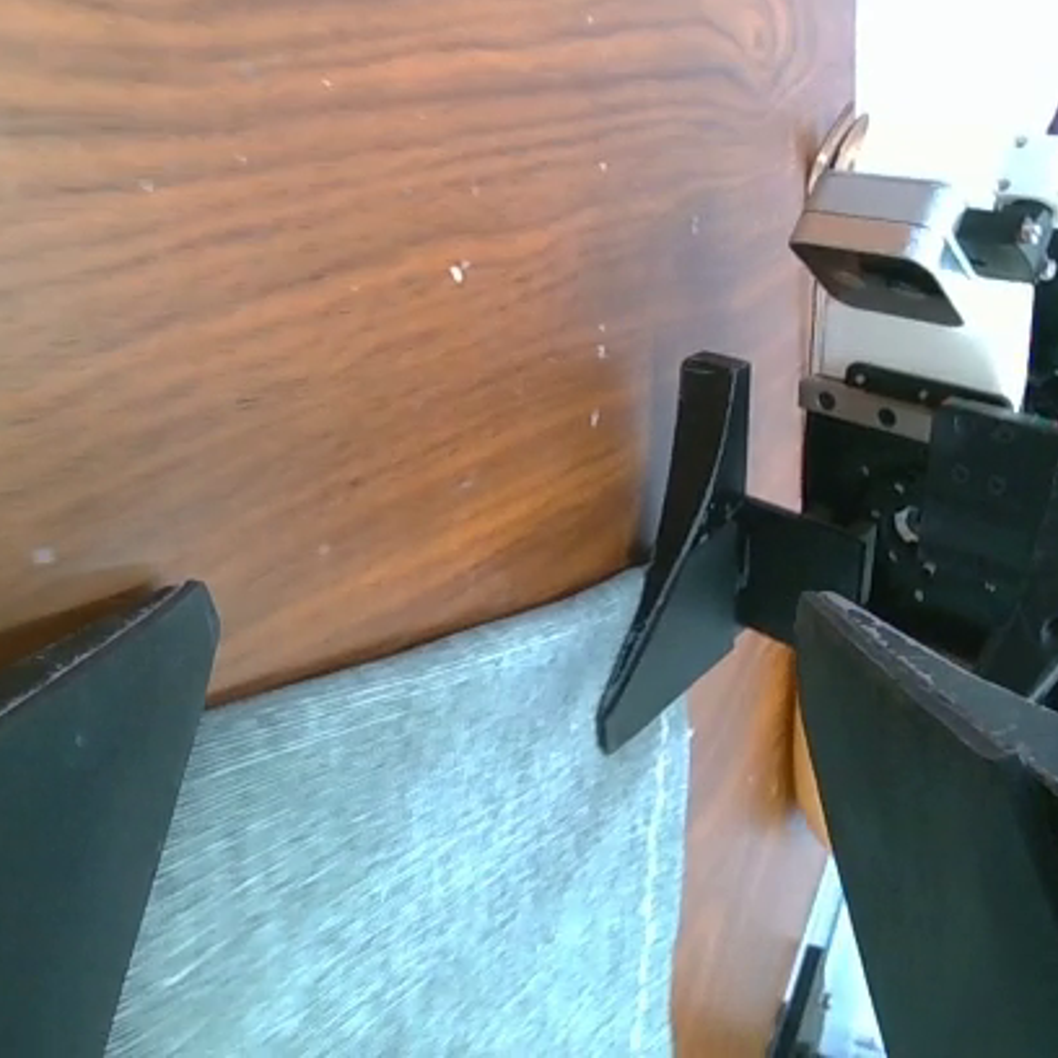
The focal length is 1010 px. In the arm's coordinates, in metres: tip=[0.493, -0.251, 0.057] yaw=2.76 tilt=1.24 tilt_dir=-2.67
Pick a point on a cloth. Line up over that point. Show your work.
Cloth: at (413, 864)
Spot straight below the gripper: (269, 584)
Error right in the image ≈ 0.042 m
Error up in the image ≈ -0.066 m
Image right, in the arm's axes = (cos(yaw), sin(yaw)) = (cos(2.76), sin(2.76)) = (-0.928, 0.372)
Image up, in the arm's axes = (-sin(yaw), cos(yaw)) = (-0.372, -0.928)
Move = error right × image right + error up × image up = 0.042 × (-0.928, 0.372) + (-0.066) × (-0.372, -0.928) = (-0.014, 0.077) m
Goal = tip + move = (0.493, -0.251) + (-0.014, 0.077) = (0.479, -0.174) m
Length of the move = √((-0.014)² + 0.077²) = 0.078 m
Lined up already (within 0.02 m)? 0.078 ≥ 0.02, so no
